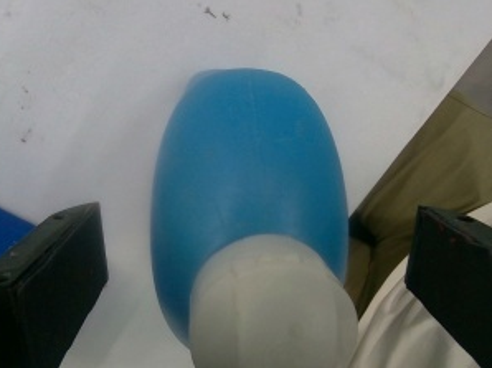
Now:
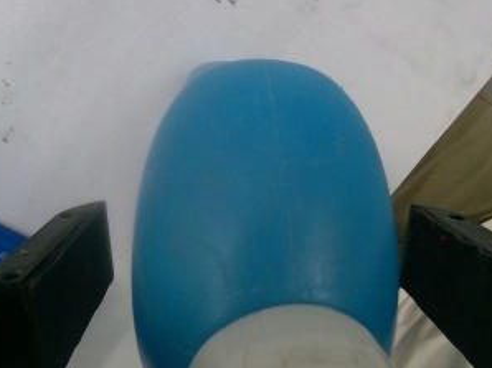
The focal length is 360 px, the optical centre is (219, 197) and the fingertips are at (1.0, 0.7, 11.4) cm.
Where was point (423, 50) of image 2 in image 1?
[396, 57]
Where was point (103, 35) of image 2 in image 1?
[112, 47]
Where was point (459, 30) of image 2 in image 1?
[428, 39]
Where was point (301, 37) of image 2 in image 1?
[288, 47]
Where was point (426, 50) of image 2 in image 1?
[399, 57]
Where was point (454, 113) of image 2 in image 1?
[426, 113]
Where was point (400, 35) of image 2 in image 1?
[375, 44]
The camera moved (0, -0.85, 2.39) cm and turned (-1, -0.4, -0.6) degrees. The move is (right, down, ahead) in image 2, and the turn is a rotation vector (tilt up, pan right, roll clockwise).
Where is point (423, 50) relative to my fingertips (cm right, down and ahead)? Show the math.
Same point in image 1: (396, 57)
Lens distortion: small
Corrected for the turn = (396, 57) rotated by (1, 0.4, 0.6) degrees = (402, 51)
Parallax in x = 402 - 423 = -21 px
Pixels from centre = 402 - 219 = 183 px
Depth = (focal length * move right - pixels from centre * move ahead) / parallax = (360 * 0 - 183 * 2.39) / (-21) = (0 - 437.37) / (-21) = -437.37 / (-21) = 20.8 cm
Right of the camera: about 11.9 cm
Down from the camera: about -8.6 cm
From the fingertips = (right, down, depth) - fingertips = (11.9, -8.6, 20.8) - (1.0, 0.7, 11.4) = (10.9, -9.3, 9.4) cm
Between the fingers? no
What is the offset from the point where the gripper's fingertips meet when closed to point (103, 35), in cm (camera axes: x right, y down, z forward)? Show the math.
Same point in image 1: (112, 47)
Lens distortion: small
Corrected for the turn = (112, 47) rotated by (1, 0.4, 0.6) degrees = (116, 39)
Parallax in x = 116 - 103 = 13 px
Pixels from centre = 116 - 219 = -103 px
Depth = (focal length * move right - pixels from centre * move ahead) / parallax = (360 * 0 - (-103) * 2.39) / 13 = (0 - (-246.17)) / 13 = 246.17 / 13 = 18.9 cm
Right of the camera = (x - centre x) * depth / focal length = (103 - 219) * 18.9 / 360 = -6.1 cm
Down from the camera = (y - centre y) * depth / focal length = (35 - 197) * 18.9 / 360 = -8.5 cm
From the fingertips = (right, down, depth) - fingertips = (-6.1, -8.5, 18.9) - (1.0, 0.7, 11.4) = (-7.1, -9.2, 7.5) cm
Between the fingers? no
